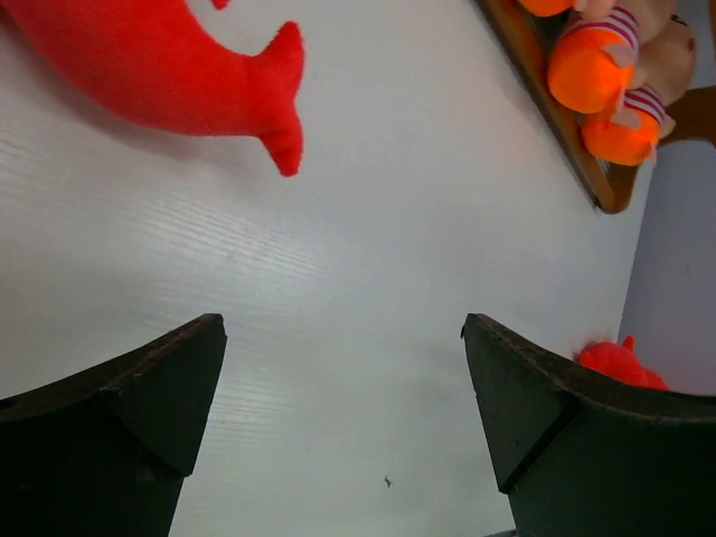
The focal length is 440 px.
I wonder which is closer to the gripper fingertips, the red shark at <140, 56> or the orange-footed striped doll at <593, 69>. -> the red shark
